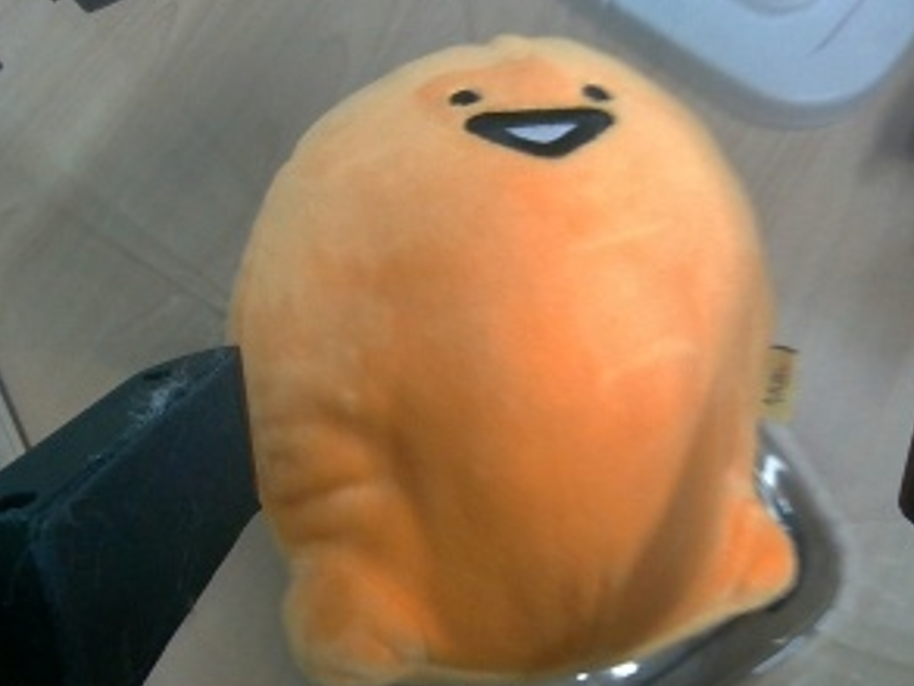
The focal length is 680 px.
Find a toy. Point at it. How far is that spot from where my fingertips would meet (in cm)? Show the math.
Where the fingertips would meet: at (572, 397), depth: about 11.4 cm
Toy: at (510, 366), depth: about 11.4 cm
Forward = object depth - fingertip depth = 11.4 - 11.4 = 0.0 cm
Right of the fingertips: about -1.0 cm
Down from the fingertips: about -0.5 cm
Straight-line distance = sqrt(forward^2 + right^2 + down^2) = sqrt(0.0^2 + (-1.0)^2 + (-0.5)^2) = 1.1 cm
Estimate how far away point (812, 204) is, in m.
0.241
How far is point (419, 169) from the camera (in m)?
0.126
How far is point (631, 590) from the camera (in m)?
0.121
